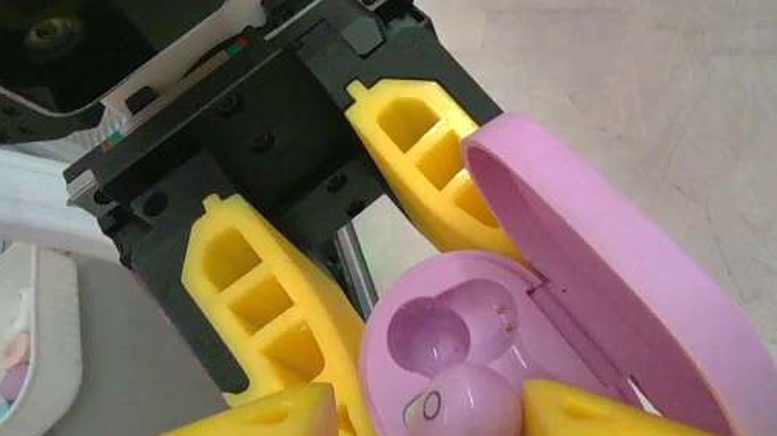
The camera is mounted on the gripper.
The pinkish earbud located at (466,418) remains still. In the picture, must the lid located at (665,325) travel down or up to get to it? down
Horizontal direction for moving the lid located at (665,325) to the pinkish earbud located at (466,418)? (left/right) left
